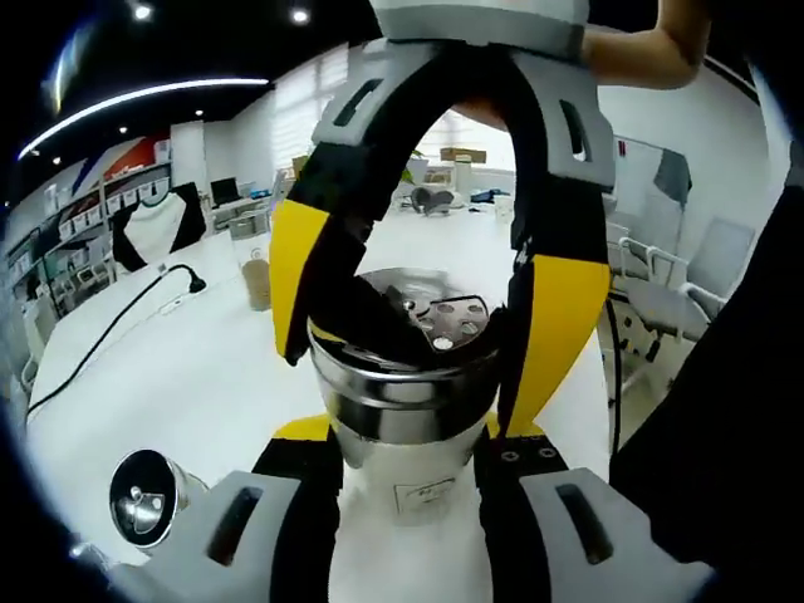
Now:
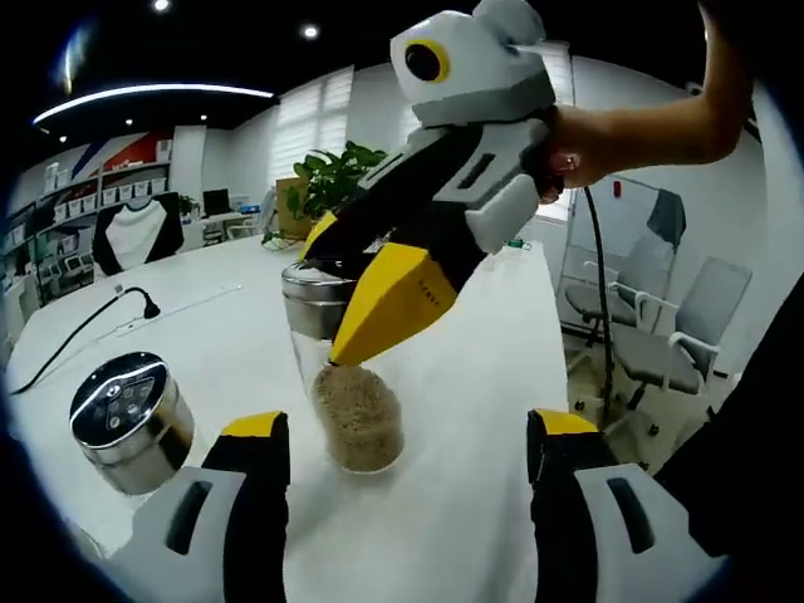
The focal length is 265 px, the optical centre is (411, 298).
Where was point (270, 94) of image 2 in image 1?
[265, 81]
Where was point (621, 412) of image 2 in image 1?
[636, 364]
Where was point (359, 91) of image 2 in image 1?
[357, 67]
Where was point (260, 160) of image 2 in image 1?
[263, 145]
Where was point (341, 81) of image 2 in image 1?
[336, 59]
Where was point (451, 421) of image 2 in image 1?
hidden
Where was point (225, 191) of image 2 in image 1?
[233, 179]
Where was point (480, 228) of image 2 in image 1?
moved
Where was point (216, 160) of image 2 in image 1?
[218, 151]
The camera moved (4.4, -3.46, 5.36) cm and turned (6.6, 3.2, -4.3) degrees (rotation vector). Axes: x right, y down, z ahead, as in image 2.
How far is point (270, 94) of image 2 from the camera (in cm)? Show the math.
Match in image 1: (265, 81)
Lens distortion: too large to triangulate
Estimated depth: about 264.1 cm
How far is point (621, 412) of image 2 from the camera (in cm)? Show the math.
Match in image 1: (636, 364)
Lens distortion: too large to triangulate
Estimated depth: about 104.9 cm
